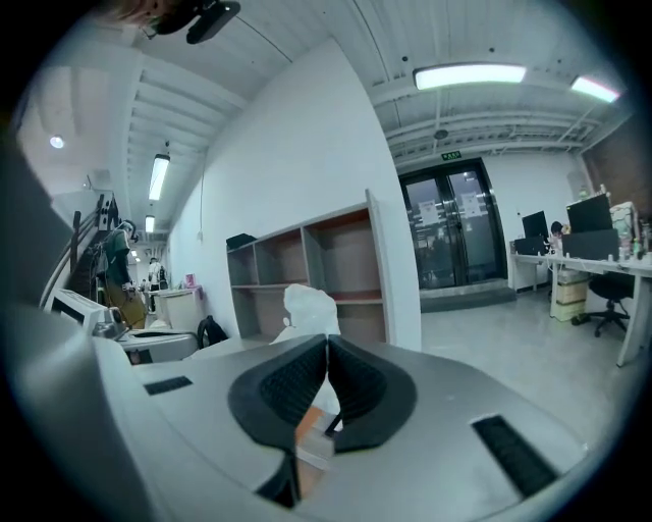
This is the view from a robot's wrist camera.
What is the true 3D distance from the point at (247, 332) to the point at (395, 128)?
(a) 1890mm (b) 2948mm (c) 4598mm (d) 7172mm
(b)

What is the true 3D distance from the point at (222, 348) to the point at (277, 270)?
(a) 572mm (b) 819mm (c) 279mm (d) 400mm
(a)

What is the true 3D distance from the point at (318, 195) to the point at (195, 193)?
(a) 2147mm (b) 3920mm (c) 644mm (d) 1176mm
(a)

